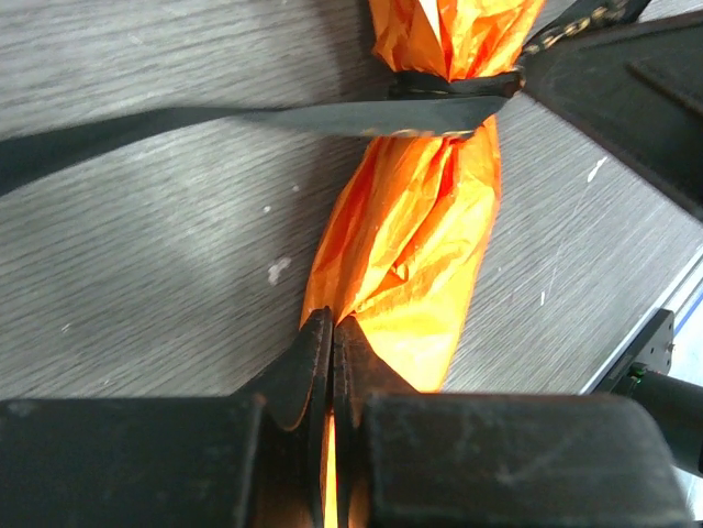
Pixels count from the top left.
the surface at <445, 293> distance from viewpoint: 0.148m
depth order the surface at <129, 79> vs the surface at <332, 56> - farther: the surface at <332, 56>
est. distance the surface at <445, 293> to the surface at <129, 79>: 0.106m
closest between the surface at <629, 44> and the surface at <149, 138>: the surface at <149, 138>
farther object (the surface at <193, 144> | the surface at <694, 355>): the surface at <694, 355>
